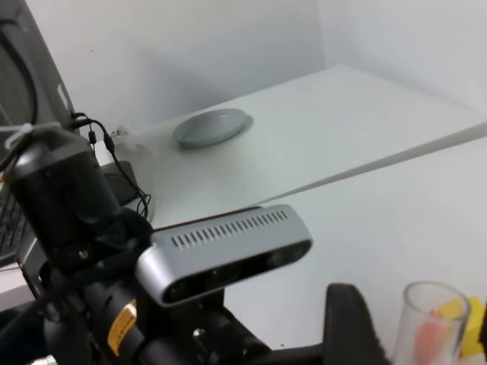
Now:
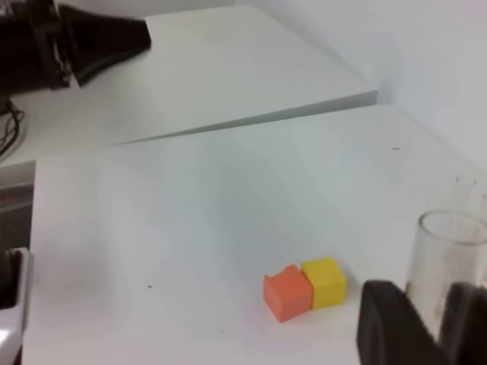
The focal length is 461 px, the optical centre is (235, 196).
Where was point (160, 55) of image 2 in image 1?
[263, 126]
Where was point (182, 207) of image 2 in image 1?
[302, 263]
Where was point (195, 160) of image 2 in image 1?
[308, 216]
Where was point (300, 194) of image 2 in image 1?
[426, 236]
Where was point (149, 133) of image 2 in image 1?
[261, 197]
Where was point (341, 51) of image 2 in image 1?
[444, 89]
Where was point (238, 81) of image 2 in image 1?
[340, 136]
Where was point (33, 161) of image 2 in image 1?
hidden
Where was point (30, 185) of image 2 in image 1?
hidden
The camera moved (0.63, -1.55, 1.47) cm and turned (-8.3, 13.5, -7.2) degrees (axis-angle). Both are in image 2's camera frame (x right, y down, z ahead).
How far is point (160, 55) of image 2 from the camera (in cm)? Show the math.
Same point in image 1: (263, 126)
Lens distortion: small
With the camera's turn undone = (263, 126) rotated by (8.3, -13.5, 7.2) degrees = (166, 52)
Parallax in x = 166 - 160 = 6 px, too small to triangulate
Depth by eye ≈ 105.9 cm
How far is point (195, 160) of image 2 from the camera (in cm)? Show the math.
Same point in image 1: (308, 216)
Lens distortion: small
With the camera's turn undone = (308, 216) rotated by (8.3, -13.5, 7.2) degrees = (200, 151)
Parallax in y = 151 - 160 = -9 px, too small to triangulate
Depth by eye ≈ 70.6 cm
